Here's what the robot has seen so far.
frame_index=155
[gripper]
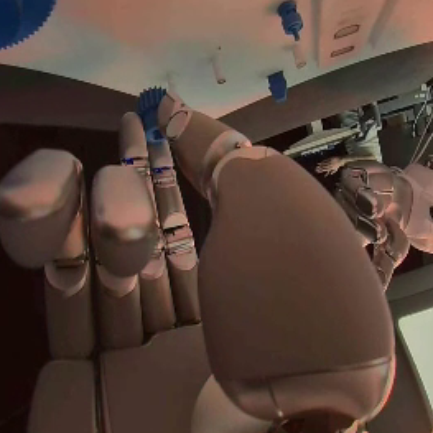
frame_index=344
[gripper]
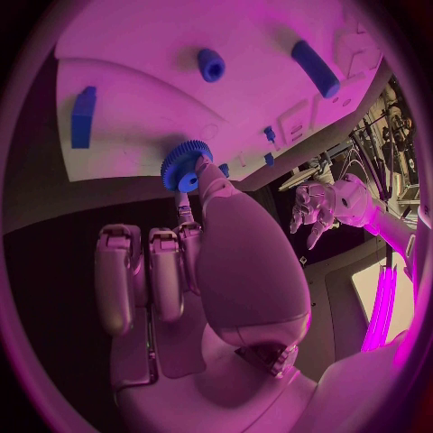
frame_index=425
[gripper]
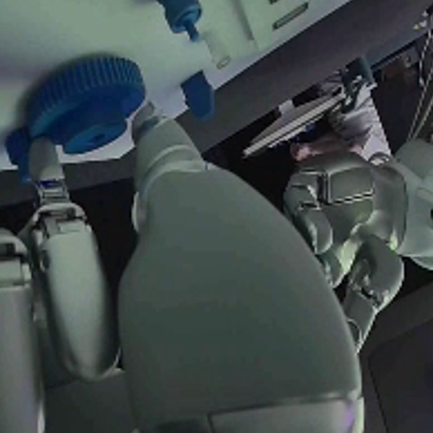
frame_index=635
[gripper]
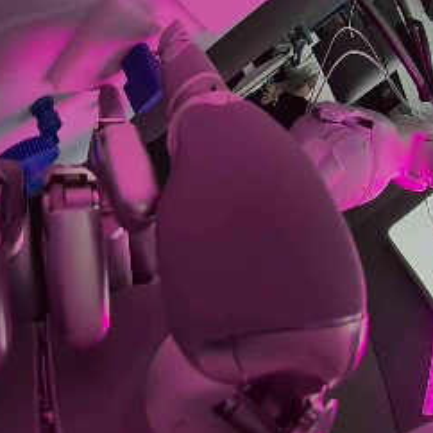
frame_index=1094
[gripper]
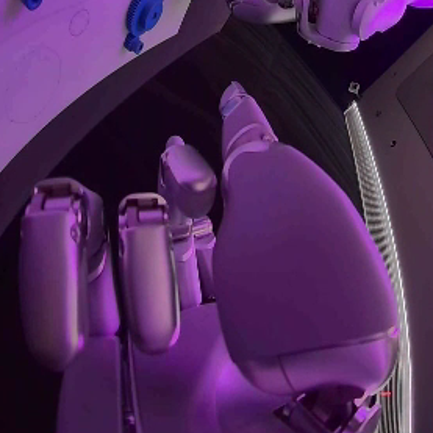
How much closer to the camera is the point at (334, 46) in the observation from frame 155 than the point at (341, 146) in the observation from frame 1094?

167.8 cm

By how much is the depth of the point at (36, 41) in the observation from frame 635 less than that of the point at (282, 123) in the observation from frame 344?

8.0 cm

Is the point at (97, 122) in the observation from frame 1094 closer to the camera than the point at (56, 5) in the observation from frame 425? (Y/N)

N

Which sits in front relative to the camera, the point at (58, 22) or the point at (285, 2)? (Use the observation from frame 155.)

the point at (58, 22)

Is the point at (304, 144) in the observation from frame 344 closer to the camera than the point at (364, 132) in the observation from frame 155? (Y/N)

Y

